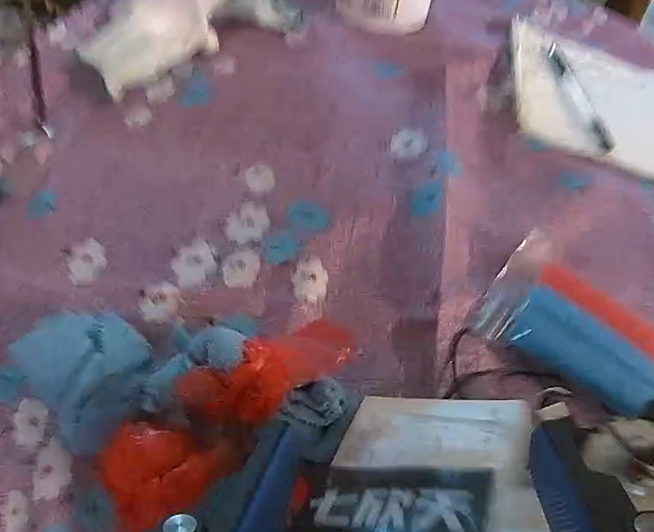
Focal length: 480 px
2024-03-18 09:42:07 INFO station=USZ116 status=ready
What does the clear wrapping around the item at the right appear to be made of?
Thin, transparent plastic
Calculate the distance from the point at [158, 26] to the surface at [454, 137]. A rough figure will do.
9 in.
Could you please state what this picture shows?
The picture shows assorted items, including crumpled colourful material, a pen and a box, on a table with a floral purple covering.
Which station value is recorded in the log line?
USZ116
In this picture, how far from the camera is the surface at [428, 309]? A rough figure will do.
9 in.
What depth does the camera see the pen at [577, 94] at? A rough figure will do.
13 in.
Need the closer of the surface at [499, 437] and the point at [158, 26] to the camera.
The surface at [499, 437].
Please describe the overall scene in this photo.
A table is covered with a purple cloth patterned with white and blue flowers. Crumpled blue and orange-red material lies at the lower left, and a blue and orange-red item in clear wrapping lies at the right. A pen rests on a pale, flat item at the upper right, and a box with white characters on a dark panel is at the bottom.
